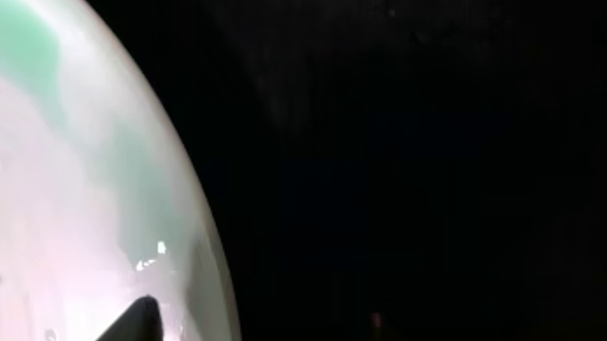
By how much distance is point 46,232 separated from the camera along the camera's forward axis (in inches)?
4.29

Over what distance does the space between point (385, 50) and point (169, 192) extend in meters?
0.046

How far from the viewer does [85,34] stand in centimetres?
10.1

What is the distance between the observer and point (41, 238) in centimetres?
10.9

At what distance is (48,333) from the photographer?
0.365 feet

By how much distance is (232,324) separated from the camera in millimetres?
101

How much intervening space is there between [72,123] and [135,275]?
31 mm

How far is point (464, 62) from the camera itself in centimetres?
9.9

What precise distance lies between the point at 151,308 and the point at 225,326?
0.055 ft

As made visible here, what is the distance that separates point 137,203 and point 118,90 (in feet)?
0.069

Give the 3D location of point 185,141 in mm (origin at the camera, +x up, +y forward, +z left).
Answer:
(6, 106, 23)

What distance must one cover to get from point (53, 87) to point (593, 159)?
9.7 centimetres

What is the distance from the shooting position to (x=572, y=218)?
0.329 feet

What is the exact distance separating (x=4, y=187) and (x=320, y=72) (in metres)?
0.067

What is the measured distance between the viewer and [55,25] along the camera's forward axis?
0.102 metres

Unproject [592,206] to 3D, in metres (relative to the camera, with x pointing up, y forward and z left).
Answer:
(-0.006, 0.100, -0.047)

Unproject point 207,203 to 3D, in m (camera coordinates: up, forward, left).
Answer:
(-0.006, 0.101, 0.017)

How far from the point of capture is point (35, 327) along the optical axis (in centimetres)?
11.1
